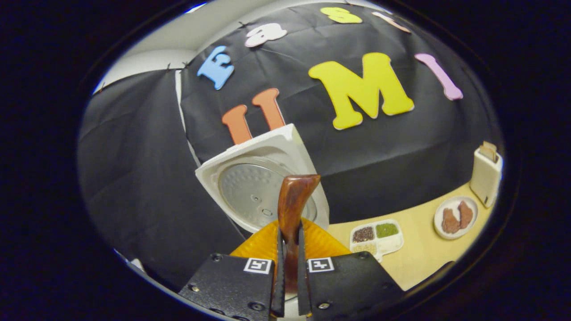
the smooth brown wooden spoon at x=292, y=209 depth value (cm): 10.4
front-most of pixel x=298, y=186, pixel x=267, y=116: pixel x=298, y=186
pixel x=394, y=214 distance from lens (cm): 35.8
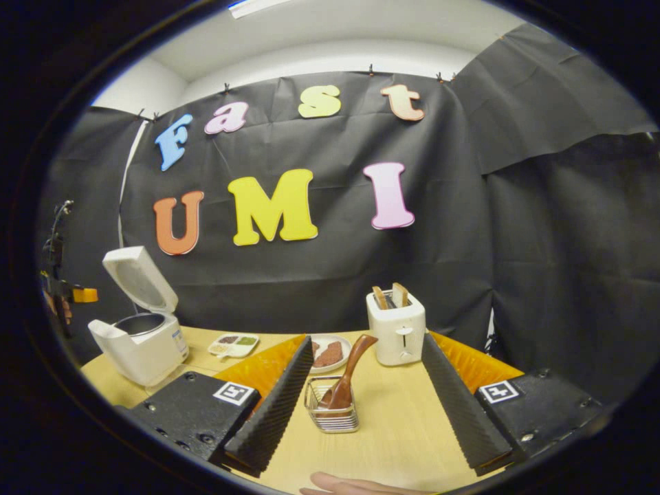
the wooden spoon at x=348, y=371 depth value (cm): 31.0
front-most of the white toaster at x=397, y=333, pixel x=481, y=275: white toaster at x=397, y=333
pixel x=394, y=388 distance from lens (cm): 36.0
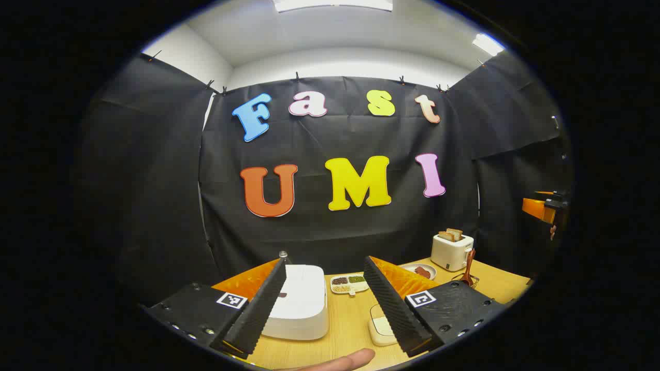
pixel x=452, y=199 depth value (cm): 81.2
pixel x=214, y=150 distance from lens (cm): 74.2
